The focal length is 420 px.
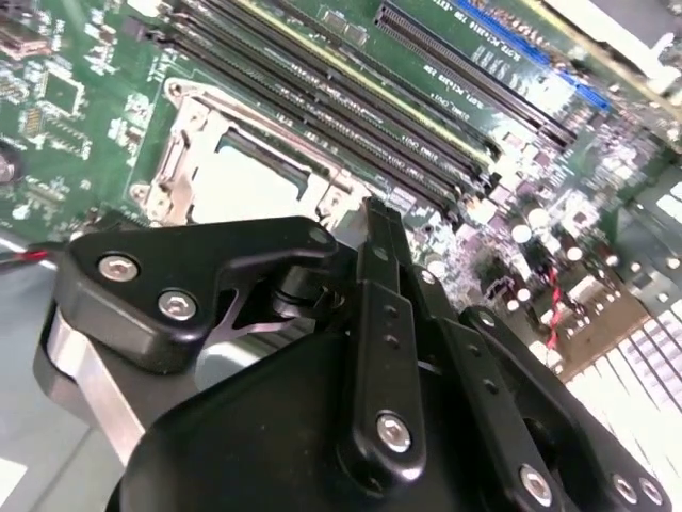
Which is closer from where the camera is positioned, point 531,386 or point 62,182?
point 531,386

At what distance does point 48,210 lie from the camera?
0.215 metres

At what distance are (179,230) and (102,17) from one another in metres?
0.130

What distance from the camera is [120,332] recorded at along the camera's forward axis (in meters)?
0.068

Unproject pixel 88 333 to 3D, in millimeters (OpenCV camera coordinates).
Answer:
(-42, 13, 71)

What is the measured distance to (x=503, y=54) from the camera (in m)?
0.157

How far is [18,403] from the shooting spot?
17.1 cm

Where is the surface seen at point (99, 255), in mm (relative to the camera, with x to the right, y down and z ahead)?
(-43, 0, 74)

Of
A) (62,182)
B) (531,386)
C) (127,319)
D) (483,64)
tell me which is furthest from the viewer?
(62,182)

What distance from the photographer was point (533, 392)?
0.329 feet

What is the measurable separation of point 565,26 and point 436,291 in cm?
7.1

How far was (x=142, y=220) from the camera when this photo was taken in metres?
0.211

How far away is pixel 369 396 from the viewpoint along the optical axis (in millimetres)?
68

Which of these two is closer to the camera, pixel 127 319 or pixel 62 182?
pixel 127 319

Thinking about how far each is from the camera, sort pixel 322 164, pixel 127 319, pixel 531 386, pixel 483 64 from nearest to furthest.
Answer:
pixel 127 319 < pixel 531 386 < pixel 483 64 < pixel 322 164

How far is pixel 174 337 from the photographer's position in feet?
0.223

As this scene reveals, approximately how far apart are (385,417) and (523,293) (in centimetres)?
15.2

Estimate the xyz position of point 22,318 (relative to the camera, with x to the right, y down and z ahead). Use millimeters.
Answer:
(-149, 31, 197)

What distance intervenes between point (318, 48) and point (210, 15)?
0.042 m

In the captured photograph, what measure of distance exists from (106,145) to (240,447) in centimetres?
18.1

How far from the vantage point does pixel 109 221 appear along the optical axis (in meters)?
0.204

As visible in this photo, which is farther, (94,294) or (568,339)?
(568,339)

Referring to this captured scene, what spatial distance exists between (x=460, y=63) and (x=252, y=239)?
0.355 feet
